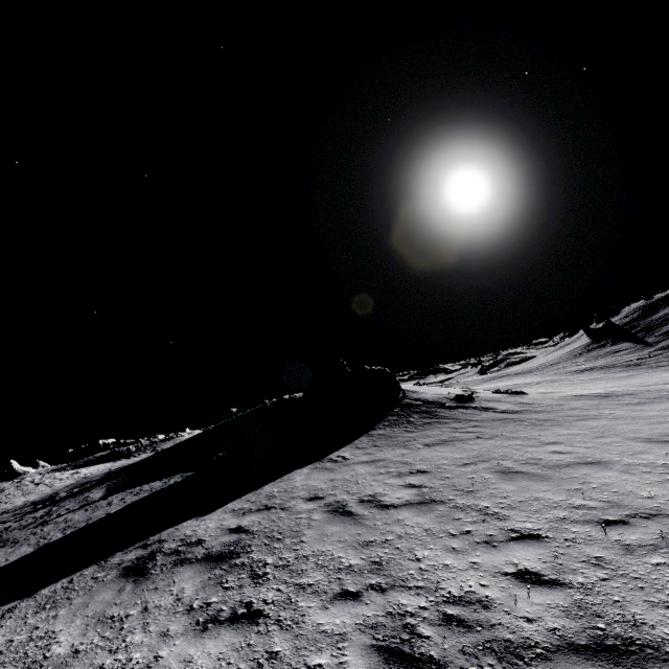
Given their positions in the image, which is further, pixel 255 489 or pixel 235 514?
pixel 255 489

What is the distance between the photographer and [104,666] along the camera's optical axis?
4.01 meters

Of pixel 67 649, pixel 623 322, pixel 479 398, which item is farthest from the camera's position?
pixel 623 322

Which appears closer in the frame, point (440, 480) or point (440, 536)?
point (440, 536)

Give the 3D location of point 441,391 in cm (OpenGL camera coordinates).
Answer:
(764, -406, -2386)

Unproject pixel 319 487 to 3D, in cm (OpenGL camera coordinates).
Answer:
(-42, -422, -922)

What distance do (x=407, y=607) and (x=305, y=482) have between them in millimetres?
6320

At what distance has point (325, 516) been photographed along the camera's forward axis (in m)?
7.15

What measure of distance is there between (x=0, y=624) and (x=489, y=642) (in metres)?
7.78

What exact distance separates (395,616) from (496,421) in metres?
12.0

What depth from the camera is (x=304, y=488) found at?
9344 mm

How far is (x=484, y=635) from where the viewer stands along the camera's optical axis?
337cm

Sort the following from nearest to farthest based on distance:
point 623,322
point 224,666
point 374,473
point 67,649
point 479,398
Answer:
point 224,666
point 67,649
point 374,473
point 479,398
point 623,322

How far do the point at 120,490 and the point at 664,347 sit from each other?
5012 cm

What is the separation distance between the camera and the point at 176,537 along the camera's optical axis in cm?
779

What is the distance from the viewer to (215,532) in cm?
758

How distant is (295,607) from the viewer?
4.33 meters

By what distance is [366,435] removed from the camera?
15336 mm

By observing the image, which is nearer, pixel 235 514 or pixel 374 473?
pixel 235 514

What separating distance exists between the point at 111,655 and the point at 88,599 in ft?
7.47

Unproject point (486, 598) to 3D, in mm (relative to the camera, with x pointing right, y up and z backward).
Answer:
(1769, -3070, -3891)

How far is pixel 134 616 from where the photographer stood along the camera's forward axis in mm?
4969

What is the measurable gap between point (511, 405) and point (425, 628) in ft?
54.8
